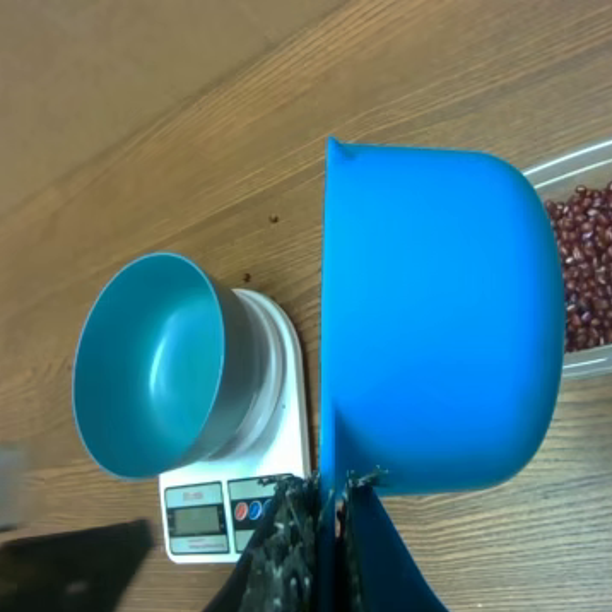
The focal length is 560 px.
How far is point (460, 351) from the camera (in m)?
0.091
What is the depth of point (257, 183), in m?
0.528
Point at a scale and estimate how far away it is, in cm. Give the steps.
Position in the image: (217, 489)
Edges: (198, 562), (293, 329)
Apparent span = sqrt((293 - 198)^2 + (562 - 329)^2) = 252 px
Physical span: about 20.4 cm
Depth = focal length * physical span / apparent span = 560 * 20.4 / 252 = 45.3 cm
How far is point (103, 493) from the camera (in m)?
0.546
